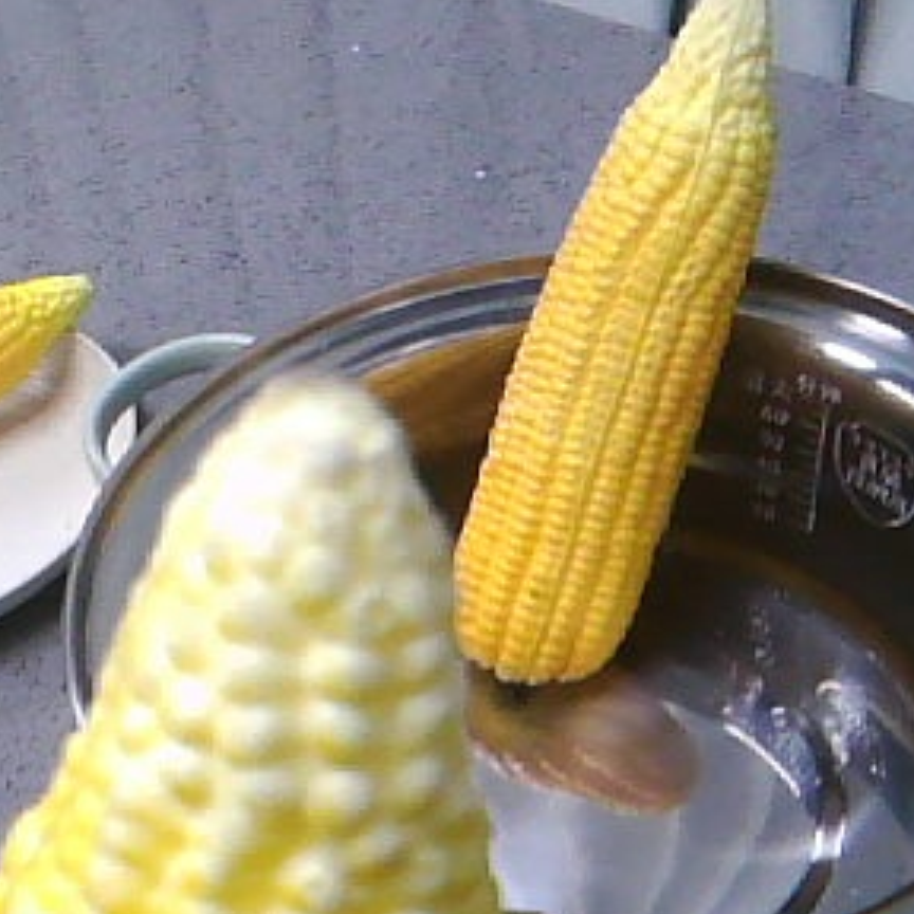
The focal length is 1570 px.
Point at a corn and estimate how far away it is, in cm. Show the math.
Pixel: (588, 452)
Endpoints: (539, 298), (720, 358)
Span in pixels = √((720 − 539)² + (358 − 298)²) = 191 px
Physical span ≈ 4.7 cm
Depth = focal length × physical span / span in pixels = 1570 × 4.7 / 191 = 38.6 cm
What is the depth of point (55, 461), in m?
0.612
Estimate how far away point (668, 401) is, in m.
0.390
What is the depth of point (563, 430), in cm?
39.7
